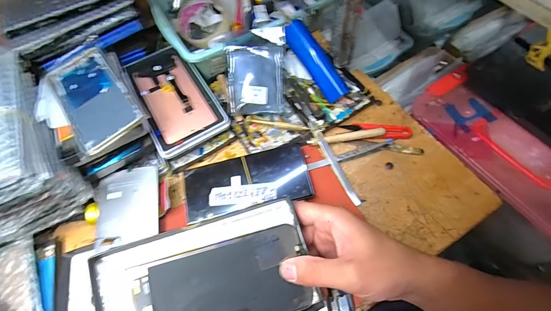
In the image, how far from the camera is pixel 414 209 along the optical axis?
36.8 cm

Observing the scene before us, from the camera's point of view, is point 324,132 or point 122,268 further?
point 324,132

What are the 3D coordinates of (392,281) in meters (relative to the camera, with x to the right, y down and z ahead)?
(0.095, 0.103, 0.237)

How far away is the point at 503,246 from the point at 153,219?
0.55 meters

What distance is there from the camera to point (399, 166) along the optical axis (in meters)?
0.40

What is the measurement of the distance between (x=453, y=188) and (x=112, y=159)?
0.44 metres

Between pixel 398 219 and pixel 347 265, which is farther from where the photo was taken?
pixel 398 219

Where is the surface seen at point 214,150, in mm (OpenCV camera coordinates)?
(-89, -7, 427)

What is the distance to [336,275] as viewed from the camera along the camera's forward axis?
23.7 cm

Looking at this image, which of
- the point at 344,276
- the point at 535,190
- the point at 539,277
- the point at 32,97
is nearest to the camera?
the point at 344,276

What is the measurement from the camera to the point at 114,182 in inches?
15.04

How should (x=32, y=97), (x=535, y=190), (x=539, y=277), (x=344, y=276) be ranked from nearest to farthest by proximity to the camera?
(x=344, y=276), (x=32, y=97), (x=535, y=190), (x=539, y=277)

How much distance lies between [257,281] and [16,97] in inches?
13.10

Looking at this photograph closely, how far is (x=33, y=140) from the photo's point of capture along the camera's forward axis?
12.55 inches

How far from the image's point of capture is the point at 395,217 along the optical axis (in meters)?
0.37

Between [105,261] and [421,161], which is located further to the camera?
[421,161]

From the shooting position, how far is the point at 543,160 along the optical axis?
40.6 centimetres

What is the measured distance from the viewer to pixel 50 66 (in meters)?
0.39

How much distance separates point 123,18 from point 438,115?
49.7 cm

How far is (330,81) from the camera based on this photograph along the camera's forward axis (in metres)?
0.42

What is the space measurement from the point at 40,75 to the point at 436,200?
544 millimetres

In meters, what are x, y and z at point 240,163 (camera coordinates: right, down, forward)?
(-0.047, 0.011, 0.388)

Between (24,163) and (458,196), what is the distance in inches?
19.37
